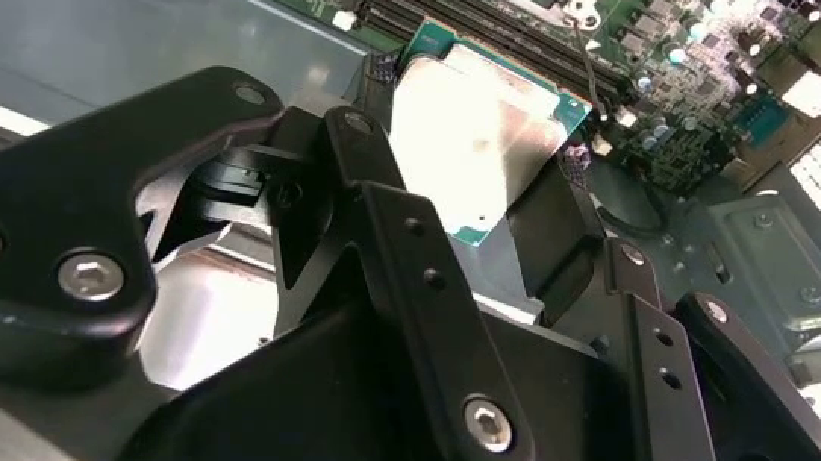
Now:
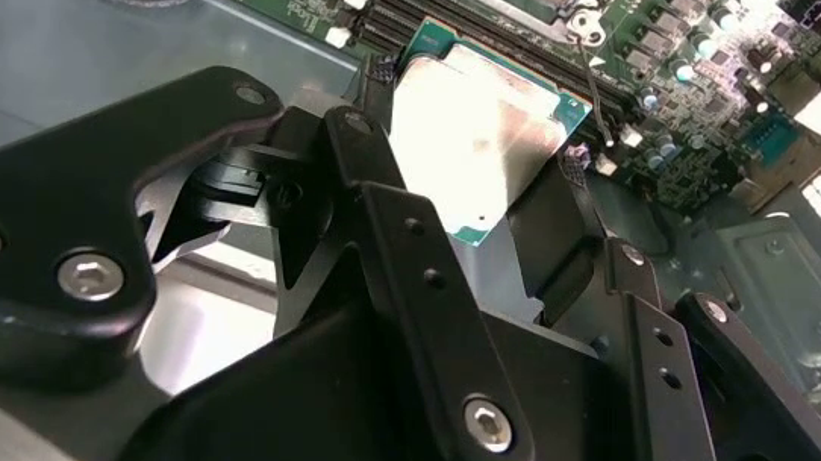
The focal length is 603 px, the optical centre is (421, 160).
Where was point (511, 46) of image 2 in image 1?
[510, 29]
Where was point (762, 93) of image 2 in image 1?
[752, 75]
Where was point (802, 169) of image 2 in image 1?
[790, 148]
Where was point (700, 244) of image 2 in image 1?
[692, 221]
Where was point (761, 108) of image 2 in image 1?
[750, 90]
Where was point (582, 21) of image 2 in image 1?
[578, 6]
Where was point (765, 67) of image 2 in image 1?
[754, 50]
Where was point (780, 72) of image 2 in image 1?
[769, 54]
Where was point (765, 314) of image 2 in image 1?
[753, 283]
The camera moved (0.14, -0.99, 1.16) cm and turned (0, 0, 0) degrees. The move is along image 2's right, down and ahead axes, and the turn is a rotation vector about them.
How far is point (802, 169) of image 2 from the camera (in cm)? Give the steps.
Match in image 1: (790, 148)
Lens distortion: small
With the camera's turn undone = (790, 148) rotated by (0, 0, 0) degrees = (790, 148)
Shift in y = 148 − 169 = -21 px
Pixels from centre = 148 − 160 = -12 px
Depth = (focal length × move down − pixels from centre × move ahead) ÷ shift = (603 × (-0.99) − (-12) × 1.16) ÷ (-21) = (-596.97 − (-13.92)) ÷ (-21) = -583.05 ÷ (-21) = 27.8 cm
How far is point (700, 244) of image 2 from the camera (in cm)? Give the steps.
Match in image 1: (692, 221)
Lens distortion: small
With the camera's turn undone = (692, 221) rotated by (0, 0, 0) degrees = (692, 221)
Shift in y = 221 − 244 = -23 px
Pixels from centre = 221 − 160 = 61 px
Depth = (focal length × move down − pixels from centre × move ahead) ÷ shift = (603 × (-0.99) − 61 × 1.16) ÷ (-23) = (-596.97 − 70.76) ÷ (-23) = -667.73 ÷ (-23) = 29.0 cm
